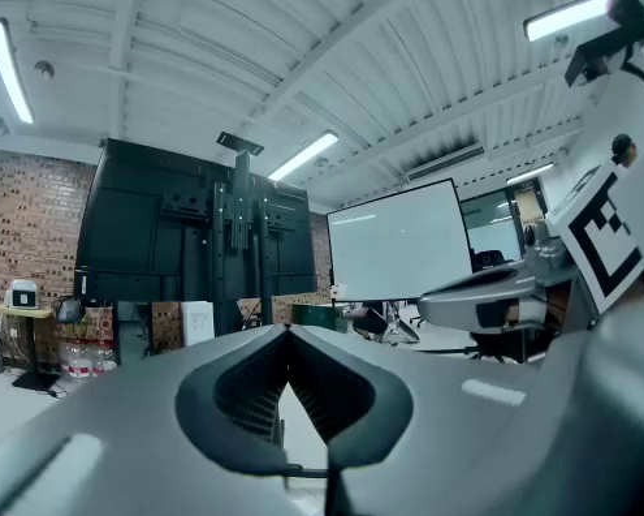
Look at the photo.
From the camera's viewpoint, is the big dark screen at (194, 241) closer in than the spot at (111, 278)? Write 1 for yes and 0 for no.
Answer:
0
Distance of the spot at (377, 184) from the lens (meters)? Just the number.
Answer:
3.98
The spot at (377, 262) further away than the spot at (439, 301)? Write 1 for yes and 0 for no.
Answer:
1
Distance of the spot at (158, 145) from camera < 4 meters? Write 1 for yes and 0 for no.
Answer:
1
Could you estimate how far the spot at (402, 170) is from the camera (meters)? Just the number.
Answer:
3.54
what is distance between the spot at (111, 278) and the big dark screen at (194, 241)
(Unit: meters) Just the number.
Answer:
0.35
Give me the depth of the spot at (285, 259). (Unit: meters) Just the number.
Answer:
1.05
